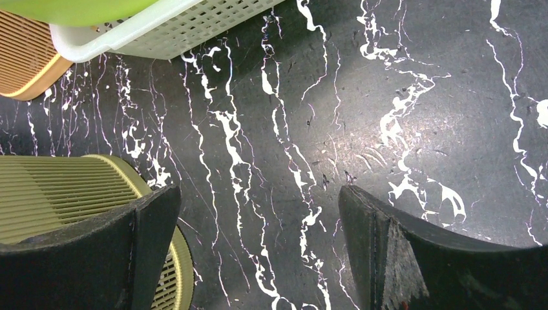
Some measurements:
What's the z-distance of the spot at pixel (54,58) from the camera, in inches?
14.8
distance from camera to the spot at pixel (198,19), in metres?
0.245
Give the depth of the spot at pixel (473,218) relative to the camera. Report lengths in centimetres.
21.3
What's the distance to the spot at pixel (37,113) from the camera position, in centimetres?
41.4
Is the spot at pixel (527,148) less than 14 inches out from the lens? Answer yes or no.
Yes
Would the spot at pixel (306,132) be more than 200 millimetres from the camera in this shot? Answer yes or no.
Yes
